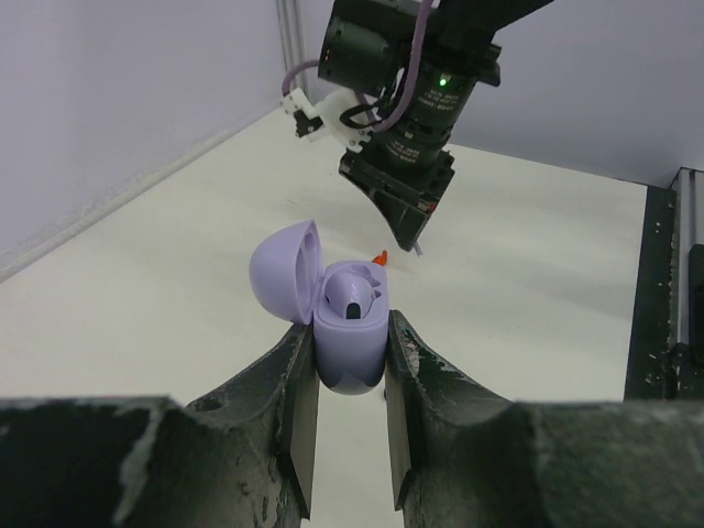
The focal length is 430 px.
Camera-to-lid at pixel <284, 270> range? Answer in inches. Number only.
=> 4.4
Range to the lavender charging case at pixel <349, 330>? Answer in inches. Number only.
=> 4.2
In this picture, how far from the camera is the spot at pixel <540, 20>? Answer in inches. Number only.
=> 25.5
